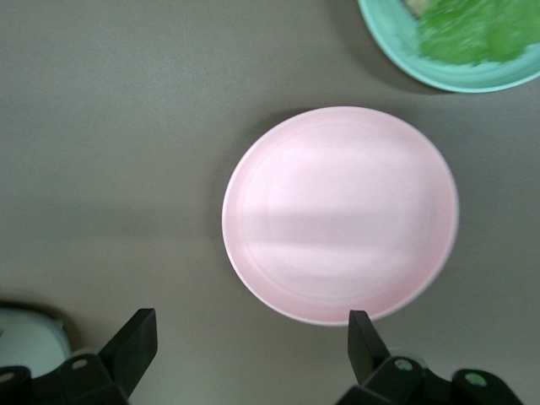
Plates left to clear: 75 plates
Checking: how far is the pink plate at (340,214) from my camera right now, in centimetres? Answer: 30.4
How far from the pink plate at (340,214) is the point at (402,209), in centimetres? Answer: 5.8
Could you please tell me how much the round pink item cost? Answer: I'm afraid the photo can't tell me its price.
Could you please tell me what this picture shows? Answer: It shows a robot gripper's view of an empty pink plate on a grey surface, with part of a mint-green dish holding something bright green in the upper right corner.
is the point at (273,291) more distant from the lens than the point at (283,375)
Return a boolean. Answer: False
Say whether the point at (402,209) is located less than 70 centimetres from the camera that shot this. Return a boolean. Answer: True
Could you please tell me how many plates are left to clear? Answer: 75 plates
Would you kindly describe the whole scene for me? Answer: A round, empty pink plate sits on a plain grey surface, seen from above. In the top right corner is part of a mint-green dish with something bright green and ruffled in it, and a pale rounded object is partly visible at the lower left. Two black gripper fingers reach in from the bottom edge.
